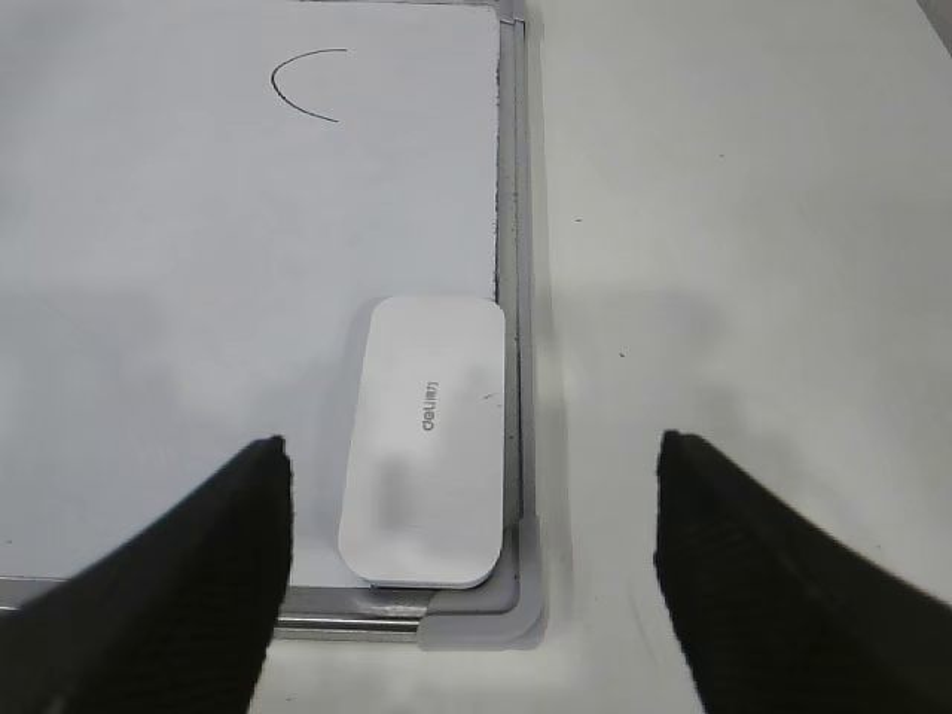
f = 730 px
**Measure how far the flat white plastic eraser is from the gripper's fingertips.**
166 millimetres.

